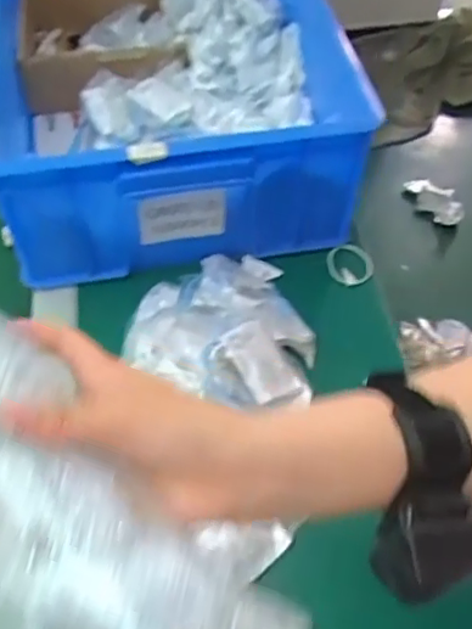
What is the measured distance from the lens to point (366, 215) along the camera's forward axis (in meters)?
1.690

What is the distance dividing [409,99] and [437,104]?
0.491 feet

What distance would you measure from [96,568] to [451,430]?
0.177m

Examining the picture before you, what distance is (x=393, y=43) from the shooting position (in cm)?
199.0

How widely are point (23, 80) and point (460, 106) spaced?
1602 mm

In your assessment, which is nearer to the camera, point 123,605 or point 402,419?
point 123,605

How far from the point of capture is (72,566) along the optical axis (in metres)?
0.258

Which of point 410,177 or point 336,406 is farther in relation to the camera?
point 410,177

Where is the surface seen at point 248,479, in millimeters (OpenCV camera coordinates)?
(5, 72, 301)

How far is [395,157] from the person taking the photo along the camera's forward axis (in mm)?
1844

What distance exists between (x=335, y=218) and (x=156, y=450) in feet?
1.460

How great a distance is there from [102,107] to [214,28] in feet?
0.504

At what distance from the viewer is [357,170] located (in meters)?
0.623

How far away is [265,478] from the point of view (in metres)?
0.303

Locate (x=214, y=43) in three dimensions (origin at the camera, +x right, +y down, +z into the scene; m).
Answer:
(-0.023, -0.298, 0.748)

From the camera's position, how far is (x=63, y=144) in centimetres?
78.4

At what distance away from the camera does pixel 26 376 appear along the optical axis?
0.971 ft

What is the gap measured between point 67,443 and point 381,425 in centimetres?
14.1

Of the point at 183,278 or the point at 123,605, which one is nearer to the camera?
the point at 123,605

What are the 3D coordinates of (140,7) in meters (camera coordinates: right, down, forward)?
(-0.120, -0.385, 0.852)

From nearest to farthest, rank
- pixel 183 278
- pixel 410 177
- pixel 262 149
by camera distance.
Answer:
pixel 262 149
pixel 183 278
pixel 410 177

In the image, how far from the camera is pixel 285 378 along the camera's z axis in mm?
577

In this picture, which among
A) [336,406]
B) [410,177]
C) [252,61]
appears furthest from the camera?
[410,177]
